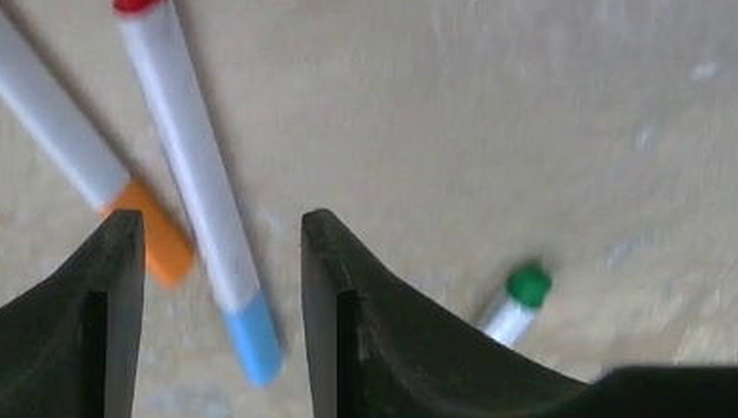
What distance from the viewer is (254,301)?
218mm

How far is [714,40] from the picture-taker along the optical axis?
18.3cm

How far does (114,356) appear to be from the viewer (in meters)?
0.100

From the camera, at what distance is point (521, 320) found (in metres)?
0.220

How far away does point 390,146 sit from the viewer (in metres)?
0.197

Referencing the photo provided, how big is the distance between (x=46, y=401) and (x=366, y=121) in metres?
0.133

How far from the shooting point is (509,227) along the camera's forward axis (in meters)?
0.214

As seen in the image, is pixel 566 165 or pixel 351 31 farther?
pixel 566 165

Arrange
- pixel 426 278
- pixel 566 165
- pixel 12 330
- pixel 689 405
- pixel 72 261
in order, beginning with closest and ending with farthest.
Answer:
pixel 689 405
pixel 12 330
pixel 72 261
pixel 566 165
pixel 426 278

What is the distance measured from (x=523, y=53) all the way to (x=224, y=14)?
6.6cm

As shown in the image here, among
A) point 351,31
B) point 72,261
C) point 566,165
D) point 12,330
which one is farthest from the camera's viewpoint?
point 566,165

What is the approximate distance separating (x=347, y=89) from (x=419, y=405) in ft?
0.435

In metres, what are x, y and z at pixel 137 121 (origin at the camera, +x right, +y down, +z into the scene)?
(-0.056, -0.021, 0.190)

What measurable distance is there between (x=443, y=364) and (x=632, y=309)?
162 mm

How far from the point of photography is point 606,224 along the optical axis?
21.4cm

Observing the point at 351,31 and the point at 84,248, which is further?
the point at 351,31

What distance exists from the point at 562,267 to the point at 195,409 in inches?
4.67

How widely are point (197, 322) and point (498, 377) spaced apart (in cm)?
16.7

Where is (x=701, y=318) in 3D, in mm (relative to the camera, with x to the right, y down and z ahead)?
(85, 28, 234)

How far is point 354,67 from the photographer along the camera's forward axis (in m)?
0.184

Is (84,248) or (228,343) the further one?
(228,343)

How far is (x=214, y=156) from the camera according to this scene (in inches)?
7.55

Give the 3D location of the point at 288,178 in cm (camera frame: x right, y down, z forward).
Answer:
(-2.0, -0.8, 20.2)
